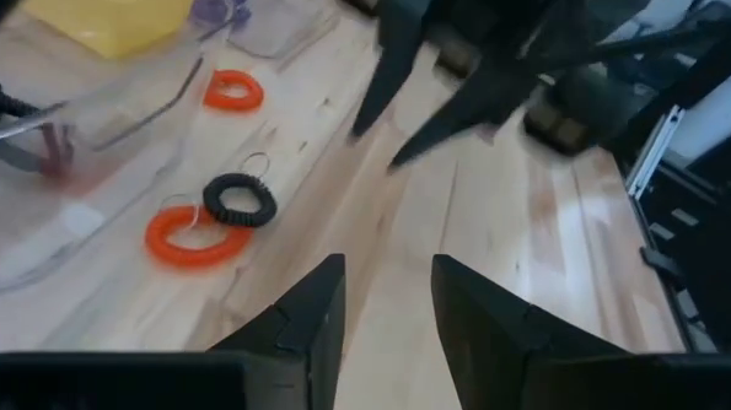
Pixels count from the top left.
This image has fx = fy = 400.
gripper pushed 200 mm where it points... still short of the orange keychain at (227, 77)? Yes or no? Yes.
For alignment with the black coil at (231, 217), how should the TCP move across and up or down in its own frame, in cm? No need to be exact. Left by 8 cm; down by 3 cm.
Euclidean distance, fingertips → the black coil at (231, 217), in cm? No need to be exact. 15 cm.
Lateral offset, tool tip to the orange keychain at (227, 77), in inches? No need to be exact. Left by 5 in.
